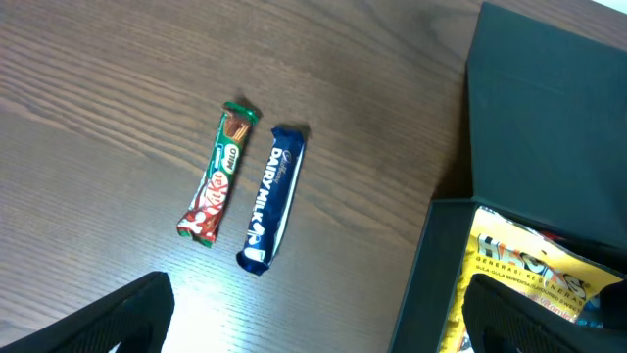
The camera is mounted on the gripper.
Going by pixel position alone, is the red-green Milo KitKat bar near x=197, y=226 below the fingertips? no
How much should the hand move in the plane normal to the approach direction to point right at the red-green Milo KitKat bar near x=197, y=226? 11.1 cm to the left, 10.1 cm down
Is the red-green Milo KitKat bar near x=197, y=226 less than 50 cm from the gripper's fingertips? yes
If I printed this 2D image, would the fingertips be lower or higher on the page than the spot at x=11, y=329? higher
